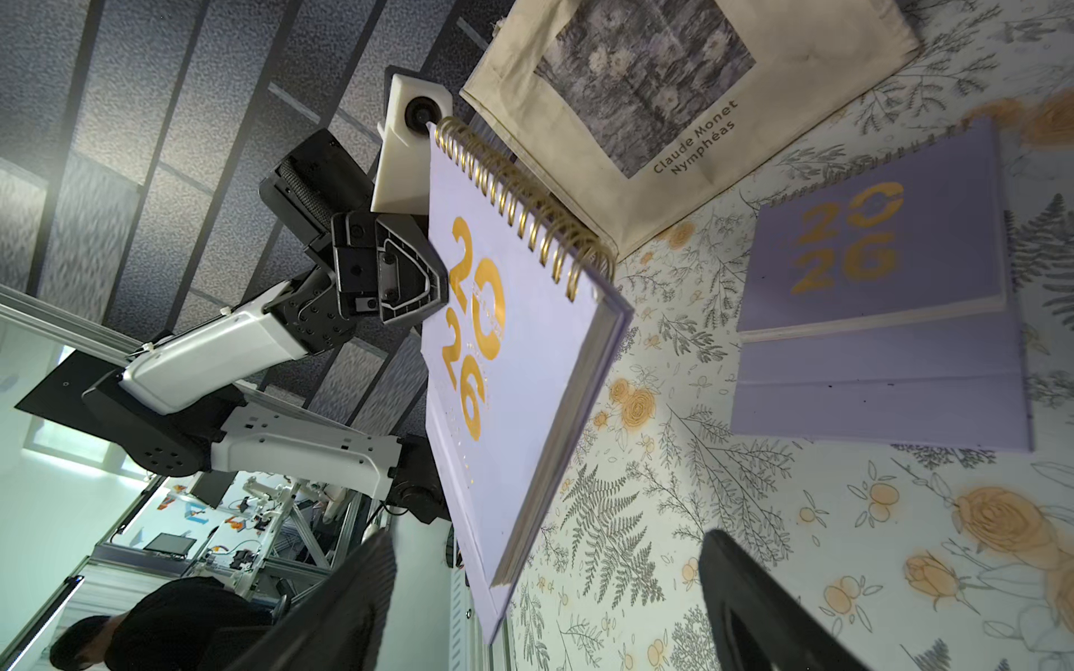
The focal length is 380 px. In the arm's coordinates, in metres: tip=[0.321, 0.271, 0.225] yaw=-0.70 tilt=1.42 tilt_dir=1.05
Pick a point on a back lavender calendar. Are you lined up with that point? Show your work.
Back lavender calendar: at (881, 327)
Where the gripper would land if lowered straight down: below the image
Error right in the image ≈ 0.103 m
Error up in the image ≈ 0.159 m
Image right, in the arm's axes = (cos(yaw), sin(yaw)) = (cos(-0.70), sin(-0.70)) = (0.765, -0.644)
Image up, in the arm's axes = (-sin(yaw), cos(yaw)) = (0.644, 0.765)
Move = error right × image right + error up × image up = 0.103 × (0.765, -0.644) + 0.159 × (0.644, 0.765) = (0.181, 0.055) m
New position = tip + move = (0.321, 0.271) + (0.181, 0.055) = (0.502, 0.326) m
Distance to move = √(0.181² + 0.055²) = 0.189 m
Lined up (within 0.02 m)? 0.189 ≥ 0.02, so no
